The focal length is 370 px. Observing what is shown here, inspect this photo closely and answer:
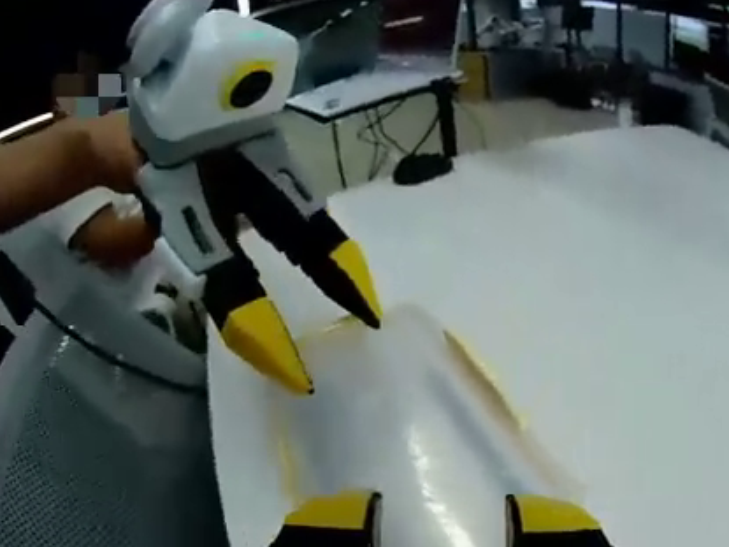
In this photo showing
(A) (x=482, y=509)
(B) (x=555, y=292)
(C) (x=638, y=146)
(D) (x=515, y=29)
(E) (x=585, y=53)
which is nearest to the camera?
(A) (x=482, y=509)

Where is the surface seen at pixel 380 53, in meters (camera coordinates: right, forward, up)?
(0.012, 0.789, 0.533)

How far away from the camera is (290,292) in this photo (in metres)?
0.397

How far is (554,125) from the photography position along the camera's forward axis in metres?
3.175

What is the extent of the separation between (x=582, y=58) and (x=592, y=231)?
191.05 inches

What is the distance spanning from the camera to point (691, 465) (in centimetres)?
14.3

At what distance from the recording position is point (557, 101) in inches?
159.93

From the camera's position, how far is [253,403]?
28.5cm

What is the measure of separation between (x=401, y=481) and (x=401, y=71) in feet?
2.482

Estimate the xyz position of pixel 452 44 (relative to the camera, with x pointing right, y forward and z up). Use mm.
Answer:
(129, 554, 408)

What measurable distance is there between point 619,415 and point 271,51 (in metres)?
0.290

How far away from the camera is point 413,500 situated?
190 millimetres

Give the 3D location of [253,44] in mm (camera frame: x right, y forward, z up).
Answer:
(-52, 134, 99)

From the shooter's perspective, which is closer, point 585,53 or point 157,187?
point 157,187

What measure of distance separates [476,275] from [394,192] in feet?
0.811

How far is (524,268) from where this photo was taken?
0.340 m

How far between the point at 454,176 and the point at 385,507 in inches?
19.09

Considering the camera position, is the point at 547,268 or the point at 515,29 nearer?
the point at 547,268

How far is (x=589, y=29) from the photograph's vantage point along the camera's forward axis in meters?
3.293

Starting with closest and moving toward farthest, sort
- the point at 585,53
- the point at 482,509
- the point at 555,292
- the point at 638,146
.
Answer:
the point at 482,509 < the point at 555,292 < the point at 638,146 < the point at 585,53

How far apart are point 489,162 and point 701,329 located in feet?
1.445

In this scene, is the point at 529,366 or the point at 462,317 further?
the point at 462,317

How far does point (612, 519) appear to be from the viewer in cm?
14.1
